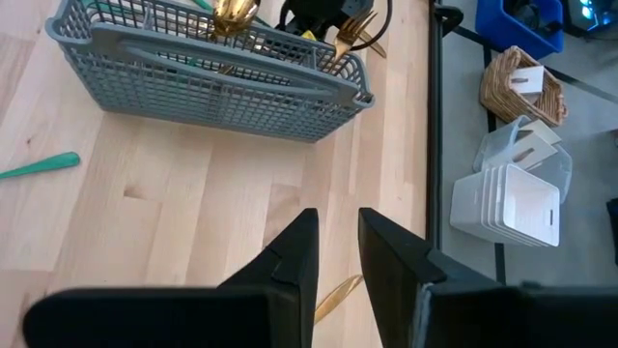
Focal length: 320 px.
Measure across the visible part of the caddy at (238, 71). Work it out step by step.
Actual span: about 30.5 cm
Edge pixels: (59, 44), (370, 91)
Span in pixels = sqrt((370 - 59)^2 + (91 - 44)^2) = 315 px
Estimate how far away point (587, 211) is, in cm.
217.8
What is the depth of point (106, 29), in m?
0.24
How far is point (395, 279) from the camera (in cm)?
7.2
